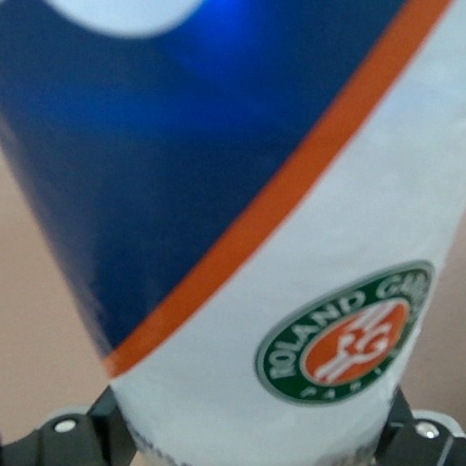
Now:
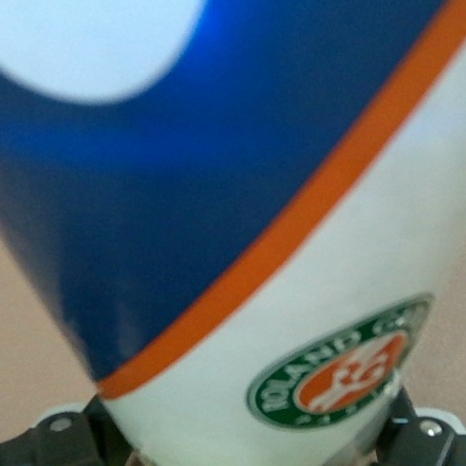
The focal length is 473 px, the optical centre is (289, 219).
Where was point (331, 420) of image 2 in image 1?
moved
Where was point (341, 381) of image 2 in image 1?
moved
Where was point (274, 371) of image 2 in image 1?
moved
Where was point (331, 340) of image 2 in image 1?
moved
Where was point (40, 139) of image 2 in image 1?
moved
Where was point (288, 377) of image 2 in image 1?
moved
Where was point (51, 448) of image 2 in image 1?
on the gripper
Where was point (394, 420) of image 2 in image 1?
on the gripper
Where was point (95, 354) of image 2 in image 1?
on the gripper
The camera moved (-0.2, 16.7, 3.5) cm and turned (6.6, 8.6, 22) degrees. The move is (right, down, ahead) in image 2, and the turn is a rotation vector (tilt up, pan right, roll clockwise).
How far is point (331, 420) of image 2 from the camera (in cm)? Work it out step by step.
Same point in image 1: it moved, so can't triangulate
Estimated depth ≈ 9.1 cm
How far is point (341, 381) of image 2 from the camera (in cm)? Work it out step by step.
Same point in image 1: it moved, so can't triangulate
Estimated depth ≈ 8.4 cm
